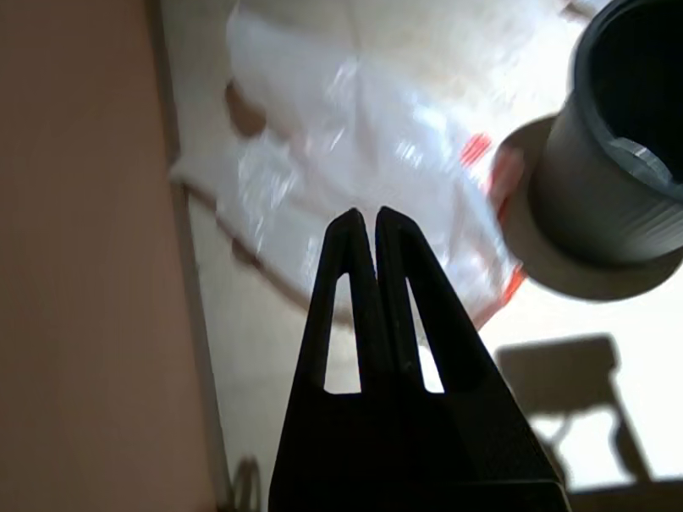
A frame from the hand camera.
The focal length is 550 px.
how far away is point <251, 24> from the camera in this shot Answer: Seen from the camera, point <251, 24> lies at a depth of 71.3 centimetres.
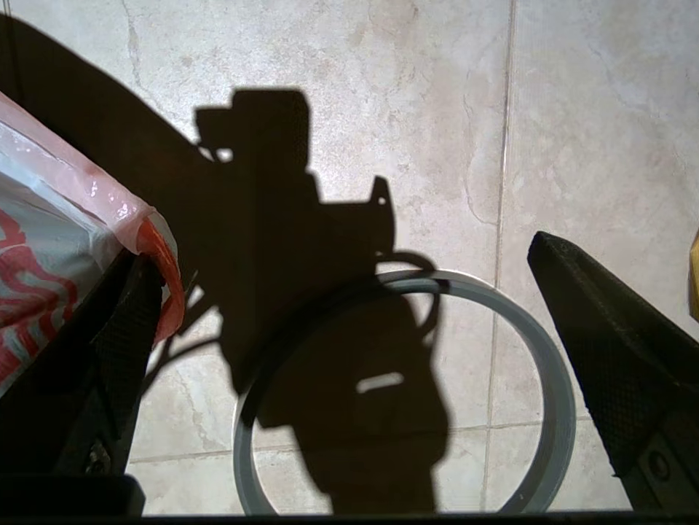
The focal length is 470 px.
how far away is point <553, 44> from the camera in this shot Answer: Seen from the camera, point <553, 44> lies at a depth of 31.0 centimetres.
